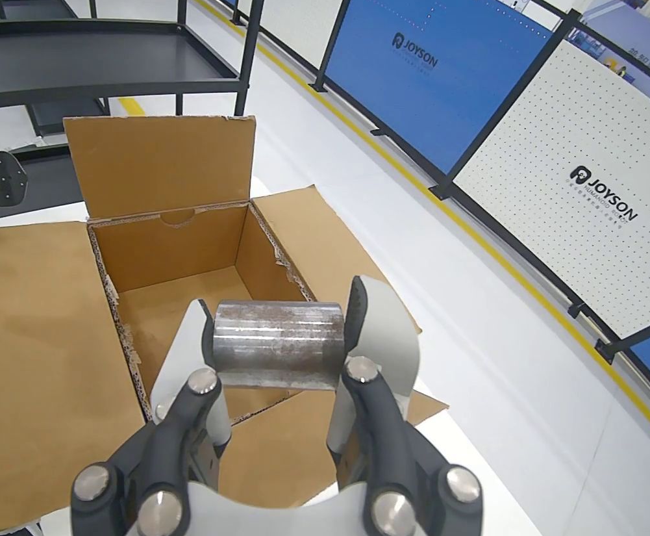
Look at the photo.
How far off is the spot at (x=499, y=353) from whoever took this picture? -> 164.3 cm.
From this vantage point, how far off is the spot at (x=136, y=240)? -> 42.4 cm.
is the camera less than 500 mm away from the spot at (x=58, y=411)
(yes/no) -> Yes.
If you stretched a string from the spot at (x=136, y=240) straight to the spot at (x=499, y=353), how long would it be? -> 174.6 cm.
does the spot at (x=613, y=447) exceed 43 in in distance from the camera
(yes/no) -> Yes.
